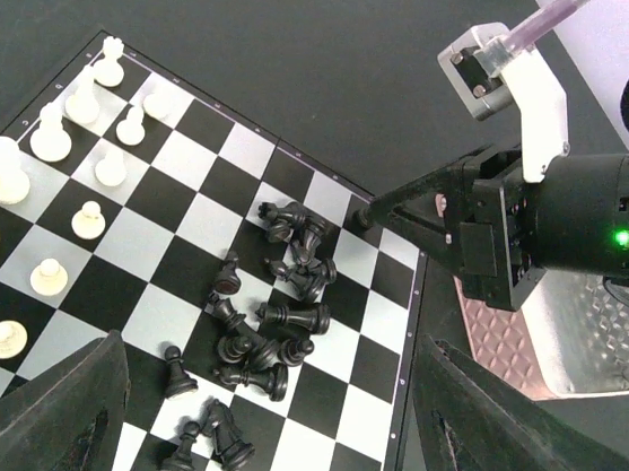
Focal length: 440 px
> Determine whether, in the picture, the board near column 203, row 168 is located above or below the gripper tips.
above
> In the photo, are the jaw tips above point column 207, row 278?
no
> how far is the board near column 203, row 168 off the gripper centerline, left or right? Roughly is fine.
left by 4 cm
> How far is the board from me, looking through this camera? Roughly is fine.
27 cm
